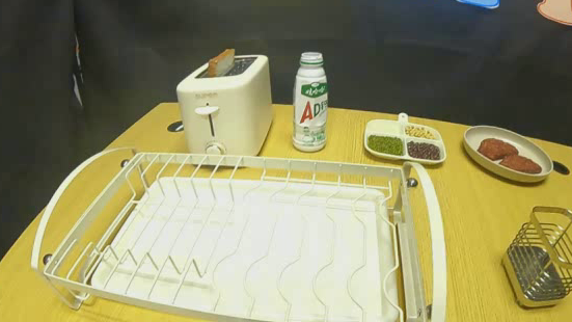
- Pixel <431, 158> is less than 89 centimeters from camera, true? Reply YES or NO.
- YES
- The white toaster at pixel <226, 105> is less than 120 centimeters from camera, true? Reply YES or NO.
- YES
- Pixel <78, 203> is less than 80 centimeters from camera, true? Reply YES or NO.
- YES
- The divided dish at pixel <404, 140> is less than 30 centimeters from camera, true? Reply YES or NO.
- NO
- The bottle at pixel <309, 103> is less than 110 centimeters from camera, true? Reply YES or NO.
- YES
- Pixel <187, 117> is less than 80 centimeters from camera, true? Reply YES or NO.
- YES
